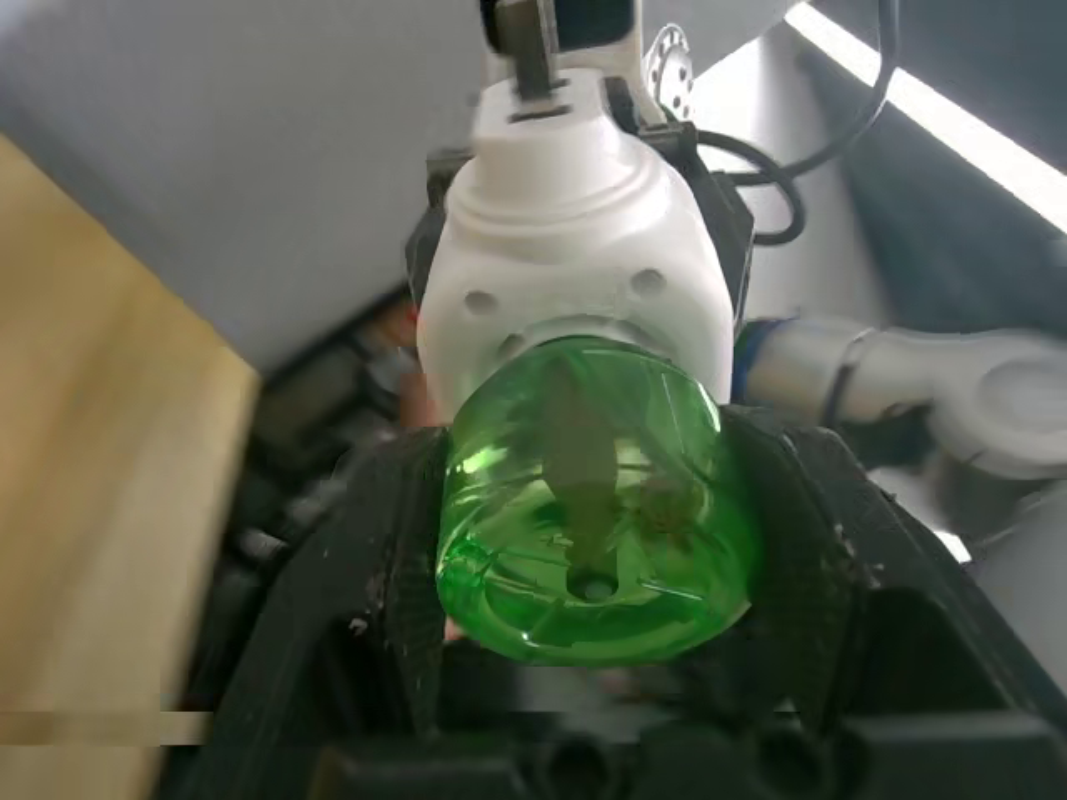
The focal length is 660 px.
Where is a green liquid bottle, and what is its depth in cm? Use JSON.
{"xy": [602, 537], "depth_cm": 8.2}
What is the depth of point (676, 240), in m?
0.100
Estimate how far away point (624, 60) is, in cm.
19.1
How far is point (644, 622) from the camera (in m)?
0.088
